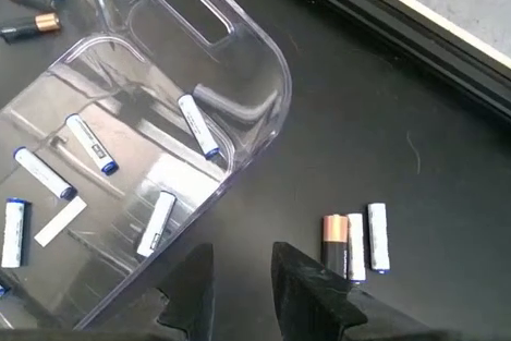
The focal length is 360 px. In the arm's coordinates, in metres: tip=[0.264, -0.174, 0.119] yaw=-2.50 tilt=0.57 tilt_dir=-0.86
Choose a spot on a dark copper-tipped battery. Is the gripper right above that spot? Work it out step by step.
Dark copper-tipped battery: pixel (26, 27)
Where the gripper would land: (232, 267)
Gap right in the picture ≈ -0.144 m
Gap up in the picture ≈ 0.165 m
Picture right, in the arm's axes = (cos(yaw), sin(yaw)) = (cos(-2.50), sin(-2.50)) = (-0.801, -0.598)
Picture up, in the arm's axes = (-sin(yaw), cos(yaw)) = (0.598, -0.801)
Move = gap right * picture right + gap up * picture up = -0.144 * (-0.801, -0.598) + 0.165 * (0.598, -0.801) = (0.214, -0.046) m
Target = tip + move = (0.264, -0.174) + (0.214, -0.046) = (0.478, -0.220) m
Distance to move = sqrt(0.214^2 + (-0.046)^2) = 0.219 m
Lined up (within 0.02 m)? 0.219 >= 0.02, so no
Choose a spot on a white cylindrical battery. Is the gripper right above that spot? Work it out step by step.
White cylindrical battery: pixel (34, 165)
Where the gripper would land: (232, 267)
Gap right in the picture ≈ -0.129 m
Gap up in the picture ≈ 0.065 m
Picture right, in the arm's axes = (cos(yaw), sin(yaw)) = (cos(-2.50), sin(-2.50)) = (-0.801, -0.598)
Picture up, in the arm's axes = (-sin(yaw), cos(yaw)) = (0.598, -0.801)
Move = gap right * picture right + gap up * picture up = -0.129 * (-0.801, -0.598) + 0.065 * (0.598, -0.801) = (0.142, 0.025) m
Target = tip + move = (0.264, -0.174) + (0.142, 0.025) = (0.406, -0.149) m
Distance to move = sqrt(0.142^2 + 0.025^2) = 0.144 m
Lined up (within 0.02 m)? 0.144 >= 0.02, so no
